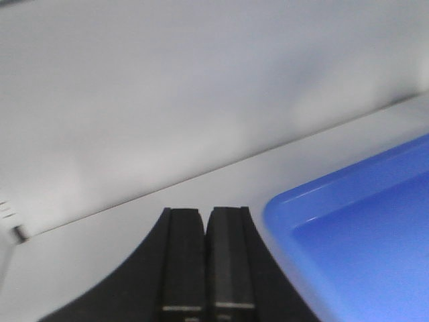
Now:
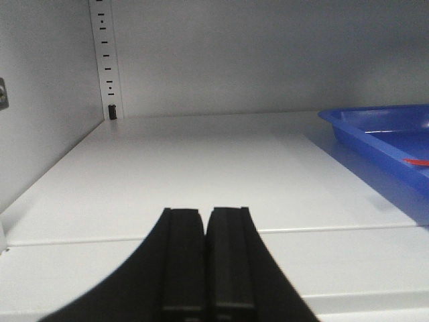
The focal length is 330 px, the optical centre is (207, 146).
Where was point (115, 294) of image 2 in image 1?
on the gripper
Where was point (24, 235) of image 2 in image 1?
out of view
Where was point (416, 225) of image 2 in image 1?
out of view
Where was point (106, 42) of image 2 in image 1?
out of view
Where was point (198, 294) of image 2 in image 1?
on the gripper
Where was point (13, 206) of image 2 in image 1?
out of view
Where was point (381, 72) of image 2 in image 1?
[307, 96]
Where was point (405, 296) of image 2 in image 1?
out of view
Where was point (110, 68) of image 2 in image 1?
out of view
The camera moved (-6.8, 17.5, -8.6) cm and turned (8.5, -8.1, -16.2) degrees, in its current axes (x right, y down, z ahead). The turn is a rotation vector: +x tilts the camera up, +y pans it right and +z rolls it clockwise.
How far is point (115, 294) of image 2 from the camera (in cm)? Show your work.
Match in image 1: it moves with the camera, so can't triangulate
Estimated depth ~ 7.0 cm
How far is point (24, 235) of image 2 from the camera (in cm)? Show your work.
Match in image 1: out of view, so can't triangulate
Estimated depth ~ 22.2 cm
